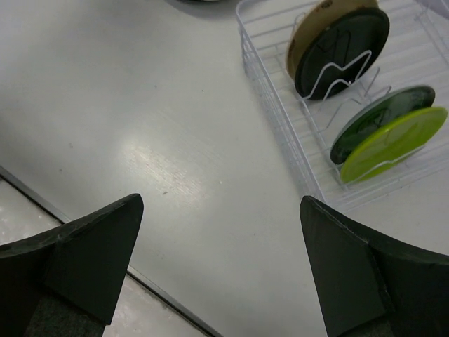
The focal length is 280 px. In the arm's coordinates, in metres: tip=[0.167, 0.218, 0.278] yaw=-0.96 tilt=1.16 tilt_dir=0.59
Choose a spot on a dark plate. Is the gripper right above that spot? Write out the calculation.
Dark plate: pixel (404, 101)
Spot straight below the gripper: (220, 230)
Offset right in the image ≈ 0.224 m
Offset up in the image ≈ 0.149 m
Image right, in the arm's axes = (cos(yaw), sin(yaw)) = (cos(-0.96), sin(-0.96)) = (0.574, -0.819)
Image up, in the arm's axes = (-sin(yaw), cos(yaw)) = (0.819, 0.574)
Move = offset right · image right + offset up · image up = 0.224 · (0.574, -0.819) + 0.149 · (0.819, 0.574) = (0.251, -0.098) m
Target = tip + move = (0.167, 0.218) + (0.251, -0.098) = (0.418, 0.120) m
Distance to move = √(0.251² + (-0.098)²) = 0.269 m
Lined up (within 0.02 m)? 0.269 ≥ 0.02, so no
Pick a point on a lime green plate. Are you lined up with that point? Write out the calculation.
Lime green plate: pixel (410, 130)
Spot straight below the gripper: (220, 230)
Offset right in the image ≈ 0.235 m
Offset up in the image ≈ 0.116 m
Image right, in the arm's axes = (cos(yaw), sin(yaw)) = (cos(-0.96), sin(-0.96)) = (0.574, -0.819)
Image up, in the arm's axes = (-sin(yaw), cos(yaw)) = (0.819, 0.574)
Move = offset right · image right + offset up · image up = 0.235 · (0.574, -0.819) + 0.116 · (0.819, 0.574) = (0.230, -0.126) m
Target = tip + move = (0.167, 0.218) + (0.230, -0.126) = (0.397, 0.092) m
Distance to move = √(0.230² + (-0.126)²) = 0.262 m
Lined up (within 0.02 m)? 0.262 ≥ 0.02, so no
